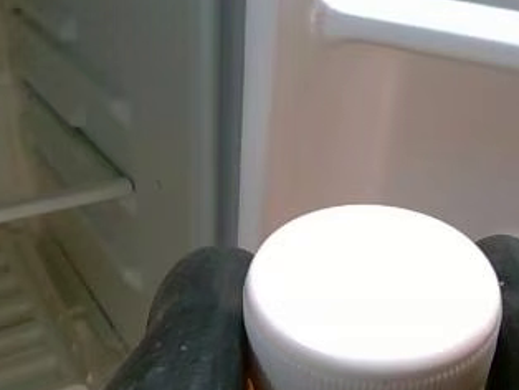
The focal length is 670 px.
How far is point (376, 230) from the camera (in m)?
0.079
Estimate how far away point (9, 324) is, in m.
0.535
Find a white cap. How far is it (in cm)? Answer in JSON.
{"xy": [372, 308], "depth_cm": 6.9}
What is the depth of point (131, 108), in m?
0.402
